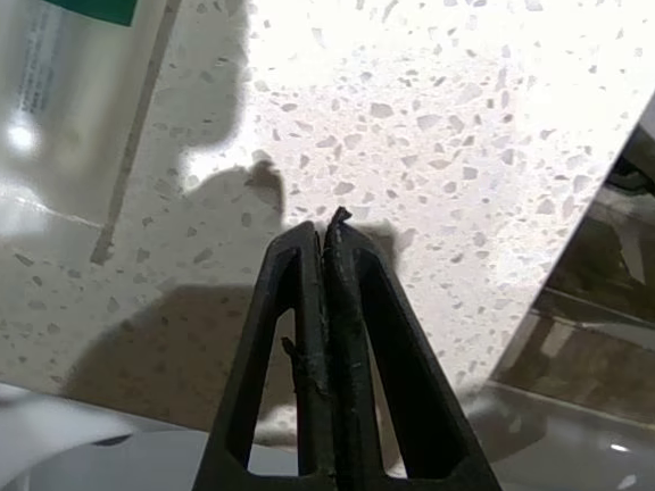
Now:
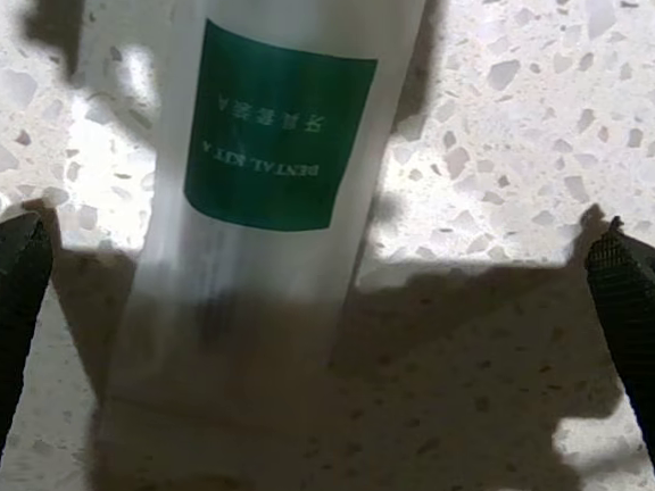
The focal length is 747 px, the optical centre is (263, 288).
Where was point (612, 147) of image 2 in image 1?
[342, 7]
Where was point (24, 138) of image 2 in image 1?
out of view
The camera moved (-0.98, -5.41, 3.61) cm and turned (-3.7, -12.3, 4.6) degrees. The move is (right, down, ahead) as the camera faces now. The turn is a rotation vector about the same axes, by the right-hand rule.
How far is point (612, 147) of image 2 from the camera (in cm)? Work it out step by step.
Same point in image 1: (342, 7)
Lens distortion: small
With the camera's turn undone = (342, 7) rotated by (3.7, 12.3, -4.6) degrees = (488, -76)
Disparity in y = -76 - 147 = -223 px
Pixels from centre = -76 - 288 = -364 px
Depth = (focal length * move down - pixels from centre * move ahead) / disparity = (747 * (-5.41) - (-364) * 3.61) / (-223) = (-4041.27 - (-1314.04)) / (-223) = -2727.23 / (-223) = 12.2 cm
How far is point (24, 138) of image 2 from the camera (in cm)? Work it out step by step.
Same point in image 1: out of view, so can't triangulate
Depth: about 12.4 cm
